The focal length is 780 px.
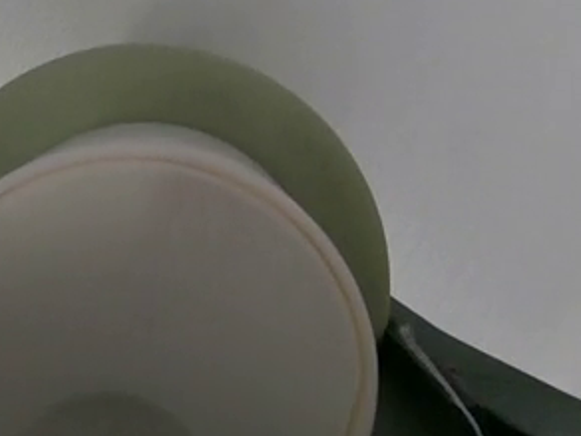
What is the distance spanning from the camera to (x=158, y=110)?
0.12m

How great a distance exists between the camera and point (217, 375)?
3.43 inches

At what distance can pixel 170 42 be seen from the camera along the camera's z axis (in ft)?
0.71

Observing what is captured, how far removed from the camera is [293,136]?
122 millimetres

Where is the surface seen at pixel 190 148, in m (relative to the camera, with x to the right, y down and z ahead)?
(-0.011, -0.008, 0.084)

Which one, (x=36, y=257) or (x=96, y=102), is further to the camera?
(x=96, y=102)

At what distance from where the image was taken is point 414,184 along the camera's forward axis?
235 mm

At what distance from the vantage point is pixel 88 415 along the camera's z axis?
0.09 metres

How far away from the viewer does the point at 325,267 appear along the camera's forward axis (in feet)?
0.28

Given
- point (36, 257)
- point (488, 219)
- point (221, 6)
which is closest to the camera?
point (36, 257)

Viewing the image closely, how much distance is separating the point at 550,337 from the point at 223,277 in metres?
0.19

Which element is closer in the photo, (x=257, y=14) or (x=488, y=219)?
(x=257, y=14)

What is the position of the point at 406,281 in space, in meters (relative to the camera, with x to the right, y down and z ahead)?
(0.033, 0.019, 0.239)

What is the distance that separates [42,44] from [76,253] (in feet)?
0.48

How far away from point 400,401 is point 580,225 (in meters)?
0.15

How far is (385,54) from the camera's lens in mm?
228

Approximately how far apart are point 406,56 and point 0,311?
170 millimetres

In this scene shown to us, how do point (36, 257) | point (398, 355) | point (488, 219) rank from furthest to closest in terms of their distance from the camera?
point (488, 219) → point (398, 355) → point (36, 257)

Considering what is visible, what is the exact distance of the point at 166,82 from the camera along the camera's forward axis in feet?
0.38

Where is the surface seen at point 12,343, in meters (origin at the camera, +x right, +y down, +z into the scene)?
(-0.031, 0.014, 0.083)

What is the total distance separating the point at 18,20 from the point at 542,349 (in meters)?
0.18

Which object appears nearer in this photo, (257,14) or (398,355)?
(398,355)

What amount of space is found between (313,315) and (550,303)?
0.18 m
